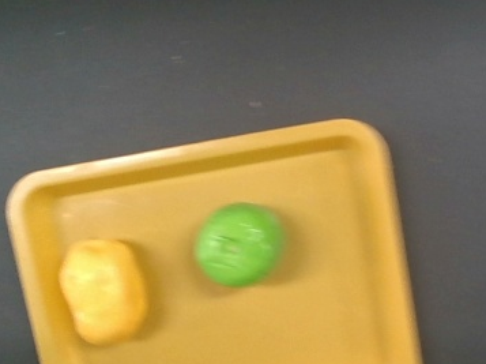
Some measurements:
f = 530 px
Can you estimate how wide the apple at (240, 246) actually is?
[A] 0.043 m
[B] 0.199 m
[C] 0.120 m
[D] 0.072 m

D

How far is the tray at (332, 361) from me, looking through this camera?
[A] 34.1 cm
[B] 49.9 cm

B

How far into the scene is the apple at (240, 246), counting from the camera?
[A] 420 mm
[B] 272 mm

A

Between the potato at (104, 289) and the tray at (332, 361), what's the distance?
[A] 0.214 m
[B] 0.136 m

A

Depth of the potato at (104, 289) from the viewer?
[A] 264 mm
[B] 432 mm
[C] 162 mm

B

